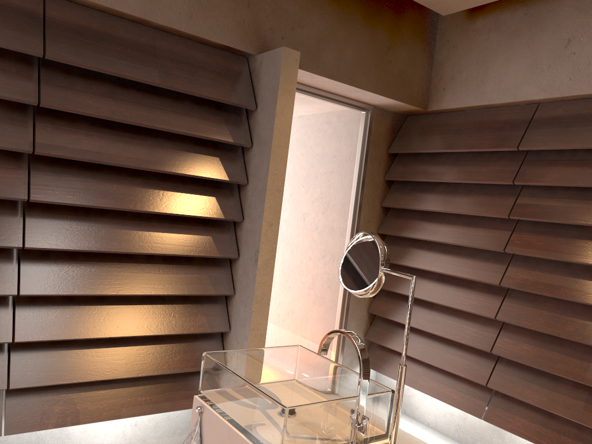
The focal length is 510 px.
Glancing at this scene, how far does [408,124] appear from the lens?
3629 mm

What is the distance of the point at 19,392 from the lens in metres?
2.13

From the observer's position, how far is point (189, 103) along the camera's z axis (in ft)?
8.09

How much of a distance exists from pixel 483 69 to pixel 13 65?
2530 millimetres

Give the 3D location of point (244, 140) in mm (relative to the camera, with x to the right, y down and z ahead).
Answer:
(-260, -411, 2574)

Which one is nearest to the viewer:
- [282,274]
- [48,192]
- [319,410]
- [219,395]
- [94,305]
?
[319,410]

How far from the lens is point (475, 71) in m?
3.17

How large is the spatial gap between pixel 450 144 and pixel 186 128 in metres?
1.69

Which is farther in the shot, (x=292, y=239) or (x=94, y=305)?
(x=292, y=239)

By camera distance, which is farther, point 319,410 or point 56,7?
point 56,7

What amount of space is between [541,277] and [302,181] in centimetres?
147

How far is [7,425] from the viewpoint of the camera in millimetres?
2065

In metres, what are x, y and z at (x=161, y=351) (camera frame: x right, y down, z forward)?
(-0.65, 0.62, 2.46)

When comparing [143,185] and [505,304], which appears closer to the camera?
[143,185]

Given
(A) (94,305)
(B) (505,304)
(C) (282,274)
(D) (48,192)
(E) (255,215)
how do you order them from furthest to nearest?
(C) (282,274)
(B) (505,304)
(E) (255,215)
(A) (94,305)
(D) (48,192)

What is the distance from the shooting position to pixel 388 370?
11.3 feet

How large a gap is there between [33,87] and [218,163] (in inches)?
34.1

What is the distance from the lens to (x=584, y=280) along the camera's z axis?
8.32 ft

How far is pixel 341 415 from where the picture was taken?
119cm

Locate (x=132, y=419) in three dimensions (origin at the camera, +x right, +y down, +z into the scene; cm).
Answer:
(-81, 98, 254)

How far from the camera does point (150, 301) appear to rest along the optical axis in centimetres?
243

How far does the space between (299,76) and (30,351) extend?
1.96m

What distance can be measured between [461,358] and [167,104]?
7.17 ft
